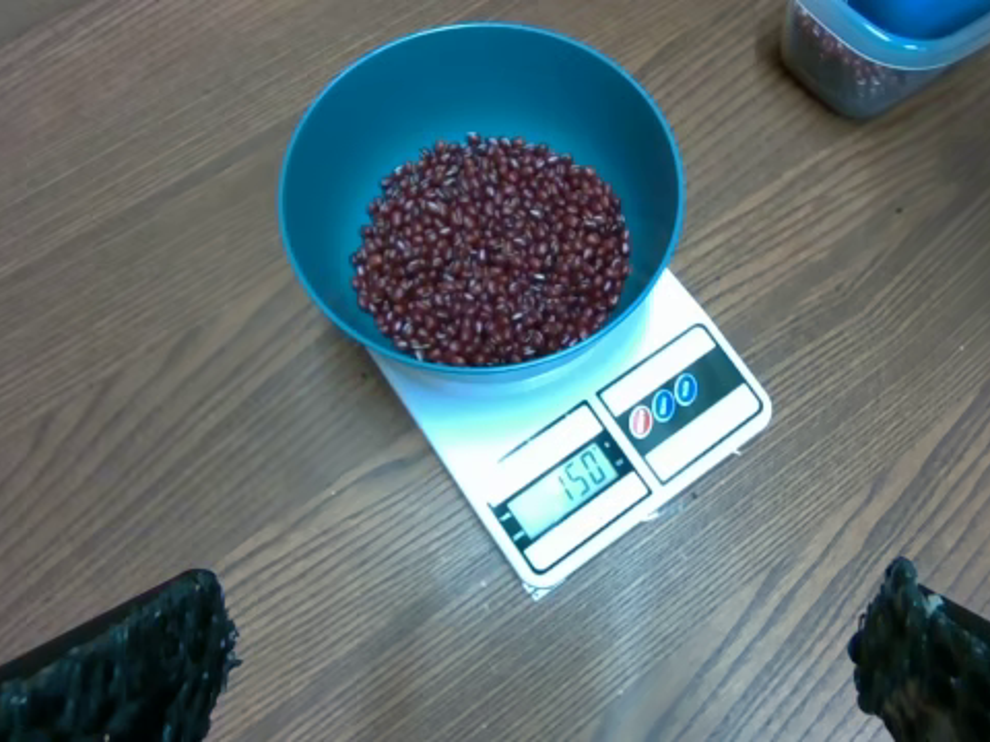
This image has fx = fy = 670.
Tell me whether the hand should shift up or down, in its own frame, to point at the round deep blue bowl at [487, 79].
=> Up.
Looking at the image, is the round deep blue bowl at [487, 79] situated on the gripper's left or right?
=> Left.
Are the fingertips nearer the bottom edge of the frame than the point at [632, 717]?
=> No.
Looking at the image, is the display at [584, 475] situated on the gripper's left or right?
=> Right.
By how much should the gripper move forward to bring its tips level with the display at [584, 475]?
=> 19.7 centimeters.
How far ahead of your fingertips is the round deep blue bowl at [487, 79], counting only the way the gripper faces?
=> 28.3 centimeters.
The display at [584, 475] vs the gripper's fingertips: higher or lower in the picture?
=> Higher.
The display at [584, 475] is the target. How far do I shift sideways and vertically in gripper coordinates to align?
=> Right 1.3 centimeters, then down 11.3 centimeters.
